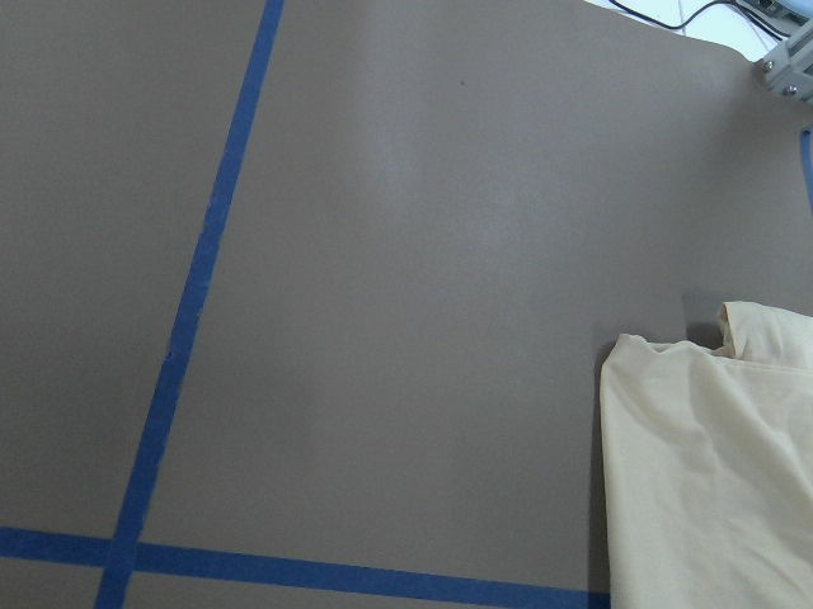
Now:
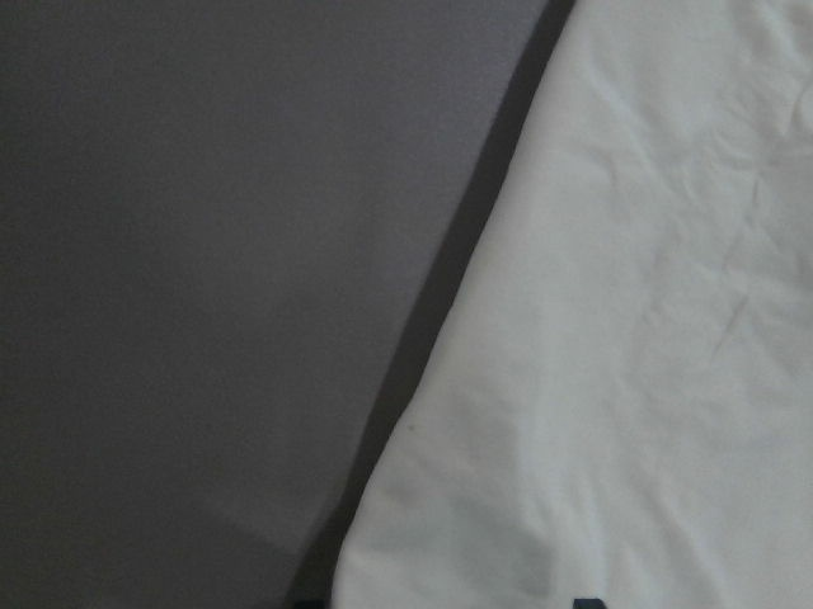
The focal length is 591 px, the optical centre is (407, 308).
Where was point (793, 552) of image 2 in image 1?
out of view
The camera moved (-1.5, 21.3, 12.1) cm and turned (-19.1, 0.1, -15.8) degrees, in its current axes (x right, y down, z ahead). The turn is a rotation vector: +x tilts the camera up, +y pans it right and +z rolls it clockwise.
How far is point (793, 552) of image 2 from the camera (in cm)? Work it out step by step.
Same point in image 1: out of view, so can't triangulate
Depth ≈ 20.3 cm
